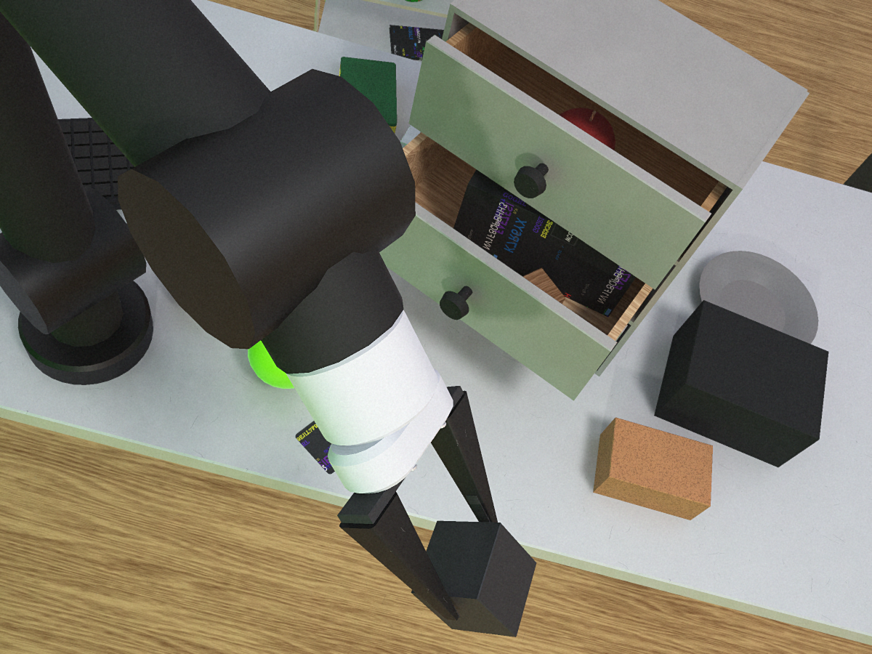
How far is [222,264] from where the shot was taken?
0.325 meters

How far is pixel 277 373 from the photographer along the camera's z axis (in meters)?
0.785

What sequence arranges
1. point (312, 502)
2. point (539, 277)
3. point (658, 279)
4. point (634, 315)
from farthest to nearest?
point (312, 502) > point (634, 315) > point (539, 277) > point (658, 279)

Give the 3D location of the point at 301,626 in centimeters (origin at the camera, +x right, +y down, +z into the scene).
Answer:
(-26.1, 58.1, 158.6)

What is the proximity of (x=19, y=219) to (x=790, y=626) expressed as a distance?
1735 millimetres

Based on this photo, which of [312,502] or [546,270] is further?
[312,502]

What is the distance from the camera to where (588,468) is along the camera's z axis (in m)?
0.850

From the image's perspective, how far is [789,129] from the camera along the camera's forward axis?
2618mm

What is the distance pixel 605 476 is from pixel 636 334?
0.682 ft

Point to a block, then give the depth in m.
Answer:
(481,575), 0.444 m

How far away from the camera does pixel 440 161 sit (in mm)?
870

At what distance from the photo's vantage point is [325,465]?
79.8 centimetres

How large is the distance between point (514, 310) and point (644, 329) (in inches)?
11.59

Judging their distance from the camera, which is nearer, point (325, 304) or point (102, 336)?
point (325, 304)

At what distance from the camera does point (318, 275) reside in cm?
35.8

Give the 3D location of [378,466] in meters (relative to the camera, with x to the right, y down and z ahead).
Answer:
(-0.028, 0.068, 0.396)

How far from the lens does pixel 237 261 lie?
1.061ft
